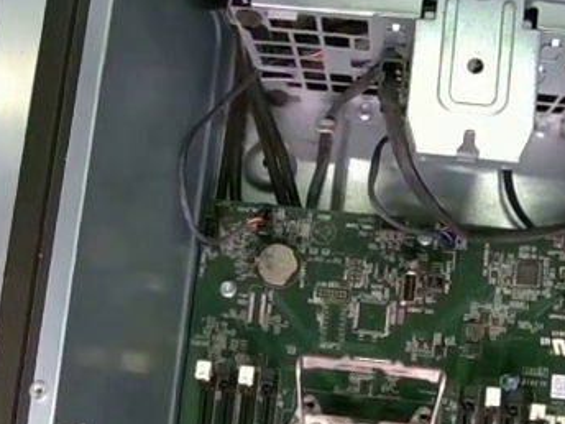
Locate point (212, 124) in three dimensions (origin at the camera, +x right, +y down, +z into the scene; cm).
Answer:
(-3.4, -4.3, 34.0)

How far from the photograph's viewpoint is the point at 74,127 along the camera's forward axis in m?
0.188

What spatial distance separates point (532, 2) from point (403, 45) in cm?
5.4

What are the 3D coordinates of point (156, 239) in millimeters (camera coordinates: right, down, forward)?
(-51, 12, 275)

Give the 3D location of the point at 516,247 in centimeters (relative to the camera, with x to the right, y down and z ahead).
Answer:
(11.5, 1.7, 31.0)

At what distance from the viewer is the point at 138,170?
0.245 m

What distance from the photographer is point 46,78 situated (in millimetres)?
191

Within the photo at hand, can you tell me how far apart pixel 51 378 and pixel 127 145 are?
85mm

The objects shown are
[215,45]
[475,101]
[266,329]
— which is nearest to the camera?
[475,101]

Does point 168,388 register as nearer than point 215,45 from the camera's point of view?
Yes

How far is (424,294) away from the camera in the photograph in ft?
1.021

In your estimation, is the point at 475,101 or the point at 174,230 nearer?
the point at 475,101

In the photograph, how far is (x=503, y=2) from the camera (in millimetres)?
249

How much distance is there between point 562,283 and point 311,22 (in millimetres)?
169

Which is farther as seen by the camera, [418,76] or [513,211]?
[513,211]

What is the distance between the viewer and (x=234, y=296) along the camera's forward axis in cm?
32.4

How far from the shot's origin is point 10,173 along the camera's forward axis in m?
0.377

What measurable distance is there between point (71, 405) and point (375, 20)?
0.587ft

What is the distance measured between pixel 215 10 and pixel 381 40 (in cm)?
9.4

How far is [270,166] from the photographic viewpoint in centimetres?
34.4

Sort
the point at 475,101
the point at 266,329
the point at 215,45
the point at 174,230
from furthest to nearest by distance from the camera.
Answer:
1. the point at 215,45
2. the point at 266,329
3. the point at 174,230
4. the point at 475,101

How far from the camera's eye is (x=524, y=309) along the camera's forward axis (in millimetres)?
303

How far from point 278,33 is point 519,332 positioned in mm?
177
